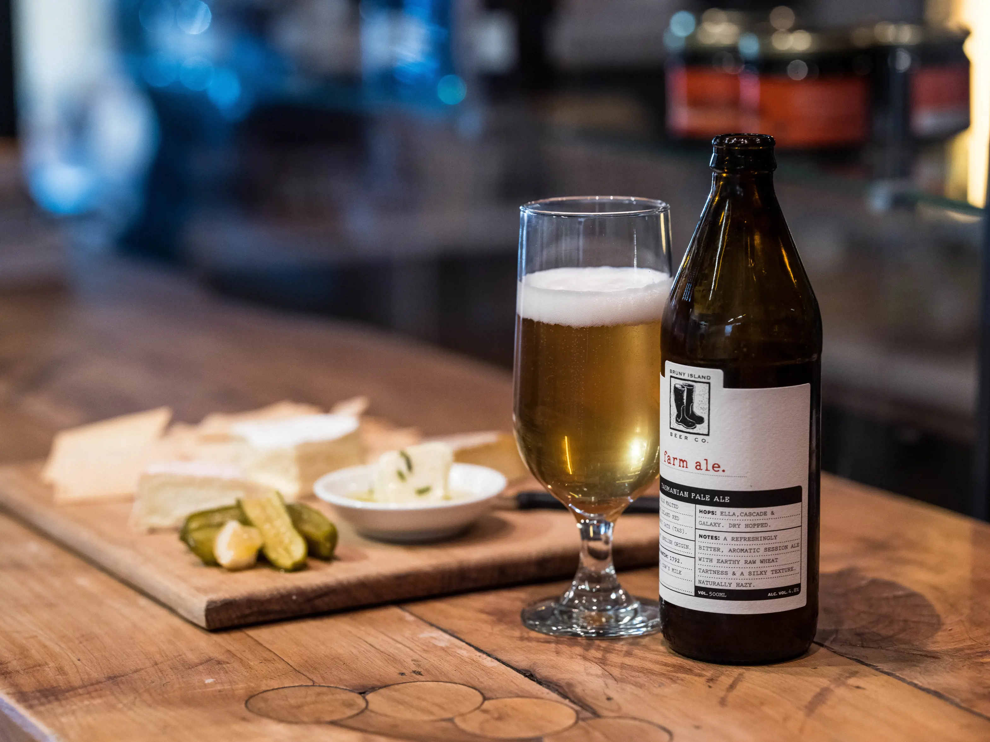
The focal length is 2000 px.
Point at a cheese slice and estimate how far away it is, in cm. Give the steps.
Position in the image: (297, 450)
Edge pixels: (238, 458), (360, 442)
Size in pixels = sqrt((360 - 238)^2 + (458 - 442)^2) = 123 px
Real size ≈ 6.8 cm
Distance from the camera = focal length * real size / size in pixels = 2000 * 6.8 / 123 = 110.6 cm
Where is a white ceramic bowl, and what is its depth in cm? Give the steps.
Position in the image: (410, 514)
Edge pixels: (317, 496), (491, 503)
Size in pixels = sqrt((491 - 317)^2 + (503 - 496)^2) = 174 px
Real size ≈ 8.9 cm
Distance from the camera = focal length * real size / size in pixels = 2000 * 8.9 / 174 = 102.3 cm
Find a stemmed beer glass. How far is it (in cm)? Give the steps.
Position in the image: (591, 386)
Edge pixels: (591, 635), (594, 196)
Size in pixels = sqrt((594 - 591)^2 + (635 - 196)^2) = 439 px
Real size ≈ 20.1 cm
Distance from the camera = focal length * real size / size in pixels = 2000 * 20.1 / 439 = 91.6 cm
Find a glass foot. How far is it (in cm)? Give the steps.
Position in the image: (593, 619)
Edge pixels: (522, 617), (659, 619)
Size in pixels = sqrt((659 - 522)^2 + (619 - 617)^2) = 137 px
Real size ≈ 6.4 cm
Distance from the camera = focal length * real size / size in pixels = 2000 * 6.4 / 137 = 93.4 cm
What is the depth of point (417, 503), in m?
1.014
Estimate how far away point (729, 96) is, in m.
1.522
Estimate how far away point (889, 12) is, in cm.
146.3
